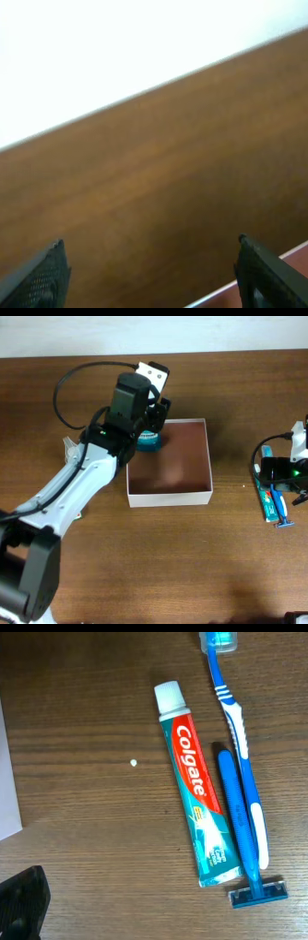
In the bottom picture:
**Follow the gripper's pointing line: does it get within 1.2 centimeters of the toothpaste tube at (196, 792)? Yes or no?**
no

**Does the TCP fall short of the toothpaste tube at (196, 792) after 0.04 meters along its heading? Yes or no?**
yes

